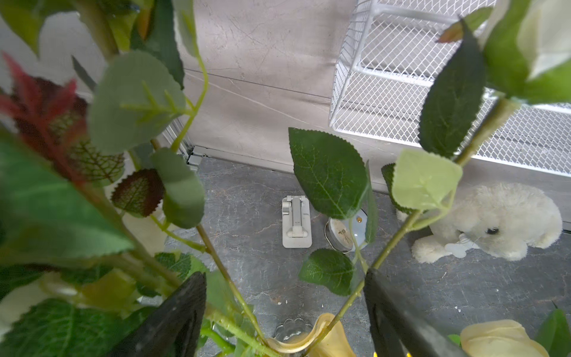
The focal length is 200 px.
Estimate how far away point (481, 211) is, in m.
0.309
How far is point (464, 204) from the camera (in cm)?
32.5
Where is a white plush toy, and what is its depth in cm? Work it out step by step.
Position in the image: (502, 217)
Endpoints: (485, 185), (487, 253)
Size in the image = √((487 − 485)² + (253 − 185)²) = 68 px
True size ≈ 10.6 cm
Depth = focal length × true size / size in the image = 200 × 10.6 / 68 = 31.2 cm
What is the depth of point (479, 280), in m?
0.439
